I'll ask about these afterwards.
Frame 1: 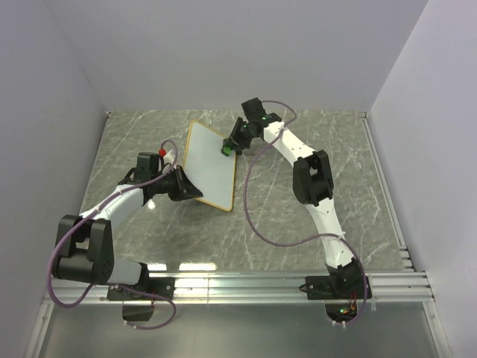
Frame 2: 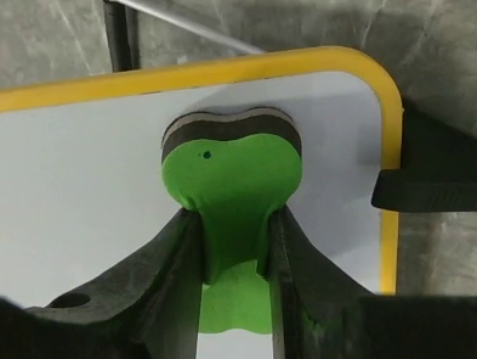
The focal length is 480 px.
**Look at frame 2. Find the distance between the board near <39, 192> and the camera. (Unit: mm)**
151 mm

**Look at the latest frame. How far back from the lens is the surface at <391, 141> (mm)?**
131 mm

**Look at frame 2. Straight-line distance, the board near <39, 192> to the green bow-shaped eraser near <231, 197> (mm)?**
65 mm

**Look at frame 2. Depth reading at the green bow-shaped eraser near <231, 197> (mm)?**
127 mm

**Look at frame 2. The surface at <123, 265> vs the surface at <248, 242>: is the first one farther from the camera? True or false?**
False

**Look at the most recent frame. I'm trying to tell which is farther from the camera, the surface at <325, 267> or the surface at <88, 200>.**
The surface at <88, 200>

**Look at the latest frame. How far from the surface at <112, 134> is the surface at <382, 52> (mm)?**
88 mm

